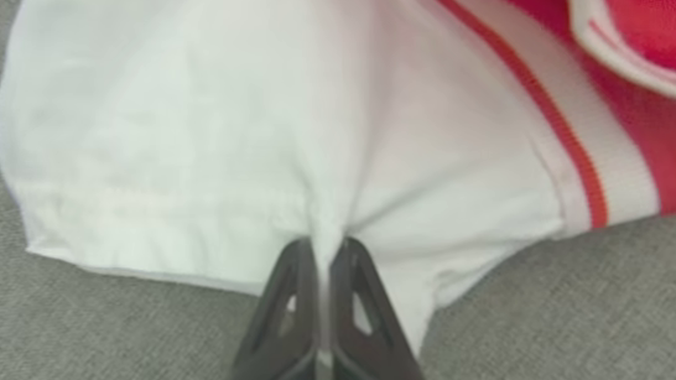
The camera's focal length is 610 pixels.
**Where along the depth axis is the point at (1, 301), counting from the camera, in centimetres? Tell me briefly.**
Depth: 14.5 centimetres.

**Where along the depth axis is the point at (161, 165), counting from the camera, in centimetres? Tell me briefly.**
Depth: 12.9 centimetres.

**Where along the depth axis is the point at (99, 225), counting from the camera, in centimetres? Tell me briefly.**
Depth: 13.5 centimetres.

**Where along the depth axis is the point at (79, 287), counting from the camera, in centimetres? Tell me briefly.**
Depth: 14.5 centimetres.

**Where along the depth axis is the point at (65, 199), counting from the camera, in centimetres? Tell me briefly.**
Depth: 13.5 centimetres.

